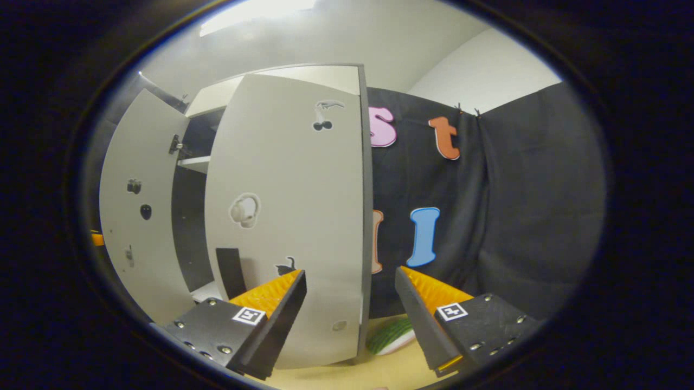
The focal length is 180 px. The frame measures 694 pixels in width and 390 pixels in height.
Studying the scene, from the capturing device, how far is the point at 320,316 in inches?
10.72

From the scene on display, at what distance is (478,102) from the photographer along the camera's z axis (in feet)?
2.690

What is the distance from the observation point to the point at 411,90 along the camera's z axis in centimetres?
173.2

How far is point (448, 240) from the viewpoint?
750mm

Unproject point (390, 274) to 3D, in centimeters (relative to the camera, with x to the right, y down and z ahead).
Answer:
(19.7, 39.6, 71.2)

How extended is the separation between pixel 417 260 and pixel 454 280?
340mm

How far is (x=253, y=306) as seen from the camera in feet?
0.254

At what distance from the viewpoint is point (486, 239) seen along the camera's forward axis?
0.759 m

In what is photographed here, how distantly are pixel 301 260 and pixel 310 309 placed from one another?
12.5 cm

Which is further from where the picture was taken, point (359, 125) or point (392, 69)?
point (392, 69)

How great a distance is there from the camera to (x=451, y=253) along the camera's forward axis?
0.751 m

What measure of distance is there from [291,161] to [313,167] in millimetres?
39

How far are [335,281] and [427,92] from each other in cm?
203.2

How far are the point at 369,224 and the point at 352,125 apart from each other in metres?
0.218

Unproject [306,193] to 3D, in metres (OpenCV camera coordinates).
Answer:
(-0.069, -0.010, 0.281)

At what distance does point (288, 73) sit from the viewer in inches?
13.05

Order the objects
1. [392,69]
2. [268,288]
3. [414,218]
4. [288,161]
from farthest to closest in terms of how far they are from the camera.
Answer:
[392,69], [414,218], [288,161], [268,288]

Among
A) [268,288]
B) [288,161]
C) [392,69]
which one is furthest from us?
[392,69]

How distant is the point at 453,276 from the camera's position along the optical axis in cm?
75.5

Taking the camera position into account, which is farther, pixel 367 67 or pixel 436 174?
pixel 367 67

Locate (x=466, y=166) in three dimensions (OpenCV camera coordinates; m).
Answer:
(0.644, -0.200, 0.775)

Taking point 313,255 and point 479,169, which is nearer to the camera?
point 313,255

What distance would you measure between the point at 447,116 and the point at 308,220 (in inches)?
39.14
